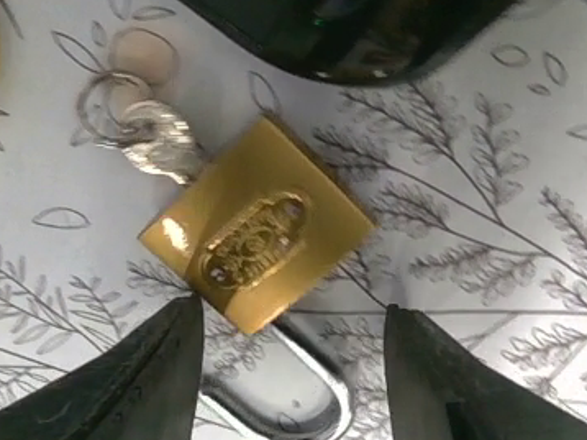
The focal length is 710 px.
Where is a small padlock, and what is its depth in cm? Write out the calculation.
Pixel: (266, 220)
Edges: (198, 291), (322, 167)
Size in pixels = √((322 - 198)² + (291 - 167)²) = 175 px
True size ≈ 3.5 cm
Depth = focal length × true size / size in pixels = 710 × 3.5 / 175 = 14.2 cm
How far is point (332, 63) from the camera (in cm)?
11.5
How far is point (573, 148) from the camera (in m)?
0.138
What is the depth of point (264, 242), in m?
0.135
